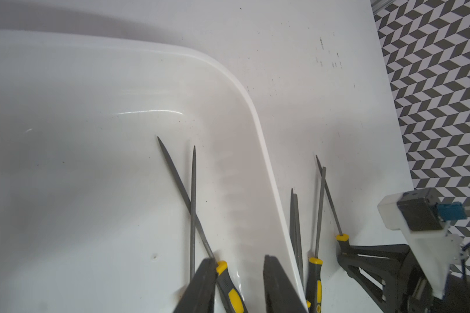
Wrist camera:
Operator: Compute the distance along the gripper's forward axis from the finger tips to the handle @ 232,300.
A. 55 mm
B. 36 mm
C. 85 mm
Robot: B.
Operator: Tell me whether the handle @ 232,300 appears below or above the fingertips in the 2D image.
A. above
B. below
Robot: B.
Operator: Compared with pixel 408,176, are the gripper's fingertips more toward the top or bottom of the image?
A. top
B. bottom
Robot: B.
